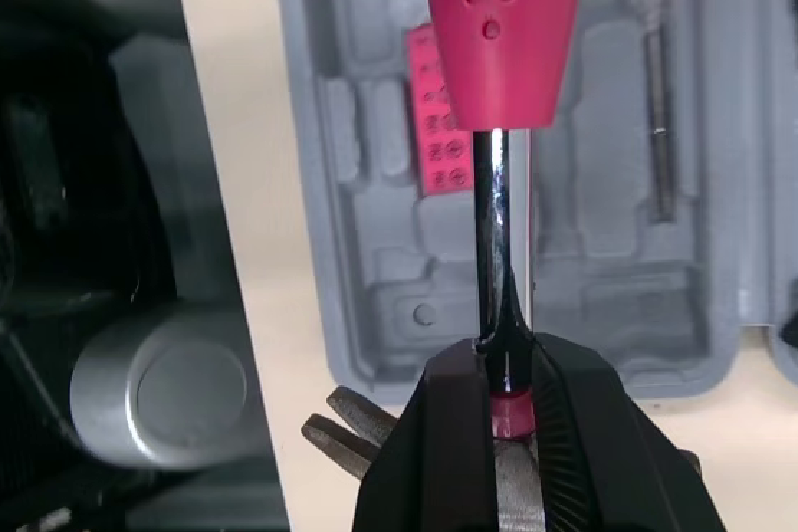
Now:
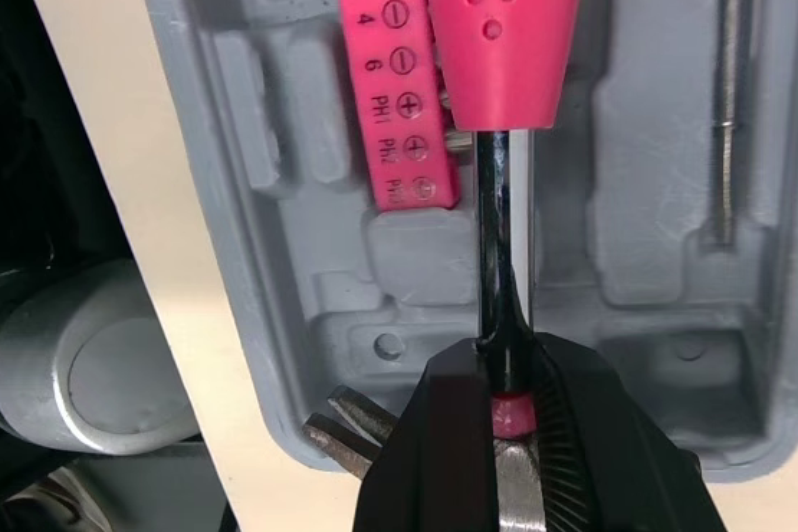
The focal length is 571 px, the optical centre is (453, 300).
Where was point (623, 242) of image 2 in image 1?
[596, 215]
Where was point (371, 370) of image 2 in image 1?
[410, 335]
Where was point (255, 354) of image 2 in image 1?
[328, 303]
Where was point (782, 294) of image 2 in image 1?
[708, 246]
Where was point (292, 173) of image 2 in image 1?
[366, 172]
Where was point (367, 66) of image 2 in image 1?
[424, 97]
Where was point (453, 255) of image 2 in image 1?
hidden
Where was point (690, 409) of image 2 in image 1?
[654, 342]
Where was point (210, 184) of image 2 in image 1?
[312, 175]
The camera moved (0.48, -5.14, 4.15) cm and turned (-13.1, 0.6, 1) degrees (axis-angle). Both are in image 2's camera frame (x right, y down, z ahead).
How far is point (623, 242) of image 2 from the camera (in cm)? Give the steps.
In image 1: (596, 215)
Lens distortion: small
Without the rotation = (596, 215) rotated by (13.1, -0.6, -1) degrees = (596, 72)
Shift in y = 72 - 242 = -170 px
Pixels from centre = 72 - 300 = -228 px
Depth = (focal length * move down - pixels from centre * move ahead) / shift = (571 * (-5.14) - (-228) * 4.15) / (-170) = (-2934.94 - (-946.2)) / (-170) = -1988.74 / (-170) = 11.7 cm
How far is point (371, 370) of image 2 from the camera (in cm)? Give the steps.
In image 1: (410, 335)
Lens distortion: small
Without the rotation = (410, 335) rotated by (13.1, -0.6, -1) degrees = (403, 204)
Shift in y = 204 - 370 = -166 px
Pixels from centre = 204 - 300 = -96 px
Depth = (focal length * move down - pixels from centre * move ahead) / shift = (571 * (-5.14) - (-96) * 4.15) / (-166) = (-2934.94 - (-398.4)) / (-166) = -2536.54 / (-166) = 15.3 cm
